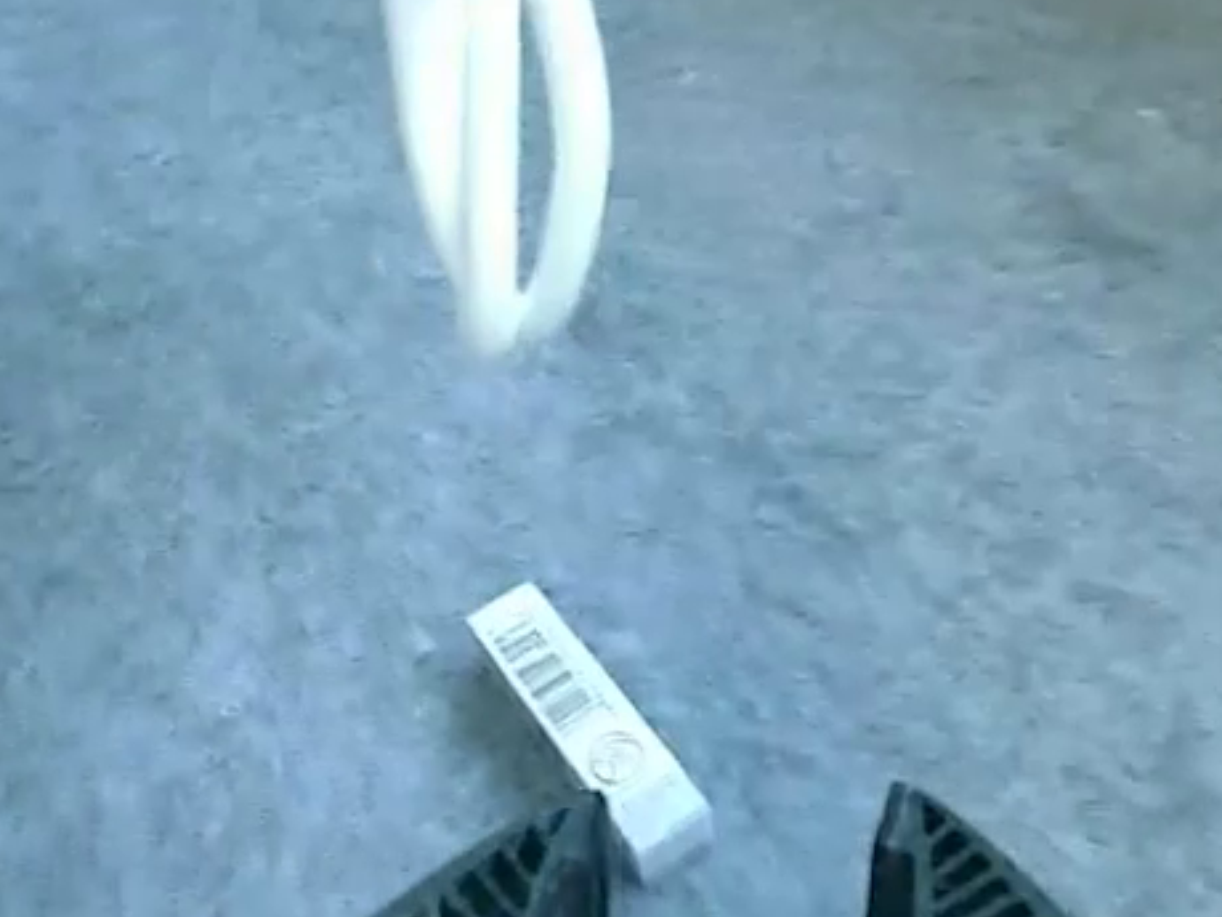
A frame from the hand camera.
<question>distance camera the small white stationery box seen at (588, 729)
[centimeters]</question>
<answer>I'd estimate 21.5 cm.</answer>
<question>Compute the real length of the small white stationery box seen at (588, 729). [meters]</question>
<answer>Approximately 0.062 m.</answer>
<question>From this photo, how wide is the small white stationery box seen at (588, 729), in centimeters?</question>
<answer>Best guess: 1.5 cm.</answer>
